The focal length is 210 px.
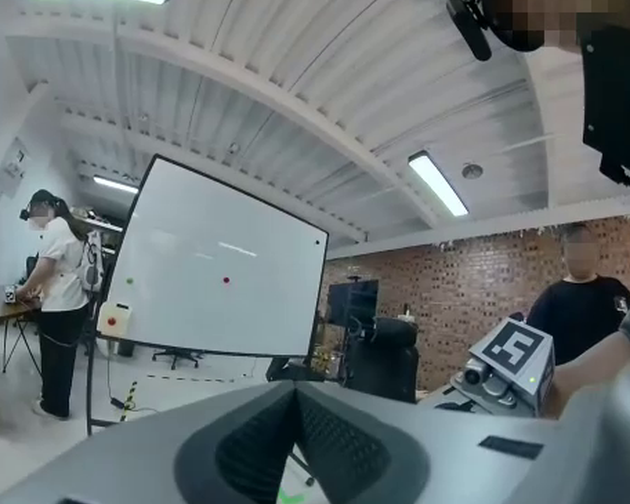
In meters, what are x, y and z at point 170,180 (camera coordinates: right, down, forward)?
(-0.818, -0.430, 1.023)

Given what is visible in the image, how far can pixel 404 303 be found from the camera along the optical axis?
12.651 ft

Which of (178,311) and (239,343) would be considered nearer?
(178,311)

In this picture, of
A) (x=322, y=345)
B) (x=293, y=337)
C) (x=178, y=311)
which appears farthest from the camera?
(x=322, y=345)

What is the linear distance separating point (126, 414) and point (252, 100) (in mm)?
3534

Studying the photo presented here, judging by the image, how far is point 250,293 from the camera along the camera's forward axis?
126.5cm

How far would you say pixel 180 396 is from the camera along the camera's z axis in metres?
1.813

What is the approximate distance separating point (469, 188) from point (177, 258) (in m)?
3.901

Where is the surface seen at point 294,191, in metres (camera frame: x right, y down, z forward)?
(-0.382, -1.197, 4.033)

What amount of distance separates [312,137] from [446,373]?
412.7 centimetres

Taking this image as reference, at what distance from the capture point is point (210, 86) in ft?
6.272

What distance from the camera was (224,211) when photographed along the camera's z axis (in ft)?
4.029

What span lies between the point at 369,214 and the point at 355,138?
2.142m

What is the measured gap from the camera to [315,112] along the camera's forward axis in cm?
218.4

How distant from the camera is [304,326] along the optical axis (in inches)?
59.94

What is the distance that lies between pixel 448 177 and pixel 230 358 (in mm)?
5099

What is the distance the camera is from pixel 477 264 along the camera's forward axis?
3.085 meters

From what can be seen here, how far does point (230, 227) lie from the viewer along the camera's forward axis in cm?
124.0

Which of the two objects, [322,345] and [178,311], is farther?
[322,345]

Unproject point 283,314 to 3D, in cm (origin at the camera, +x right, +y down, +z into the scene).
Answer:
(-21.5, 43.6, 141.0)

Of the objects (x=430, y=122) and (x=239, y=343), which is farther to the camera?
(x=430, y=122)

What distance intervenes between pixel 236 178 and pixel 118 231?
3069mm

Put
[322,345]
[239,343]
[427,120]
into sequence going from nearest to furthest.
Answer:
[239,343] < [427,120] < [322,345]
